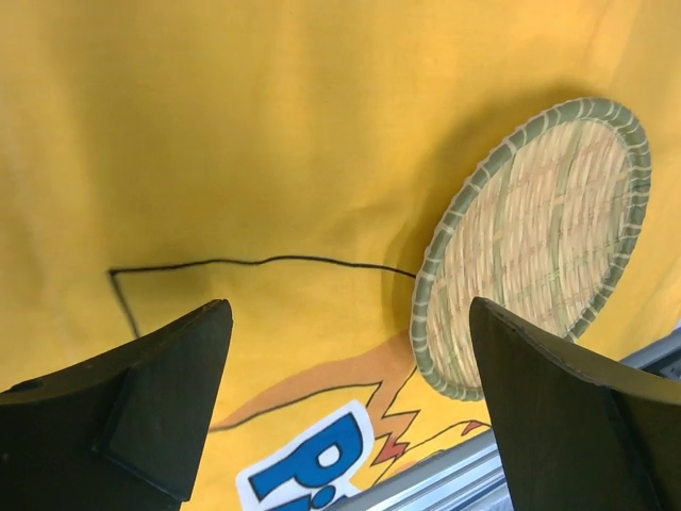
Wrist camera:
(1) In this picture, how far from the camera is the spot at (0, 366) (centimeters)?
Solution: approximately 13.4 cm
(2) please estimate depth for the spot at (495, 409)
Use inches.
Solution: approximately 4.8 in
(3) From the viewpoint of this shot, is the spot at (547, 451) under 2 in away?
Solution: no
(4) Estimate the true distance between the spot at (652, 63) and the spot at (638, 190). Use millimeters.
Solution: approximately 70 mm
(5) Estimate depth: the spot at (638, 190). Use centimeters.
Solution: approximately 24.7 cm
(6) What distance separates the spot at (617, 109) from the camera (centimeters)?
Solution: approximately 19.9 cm
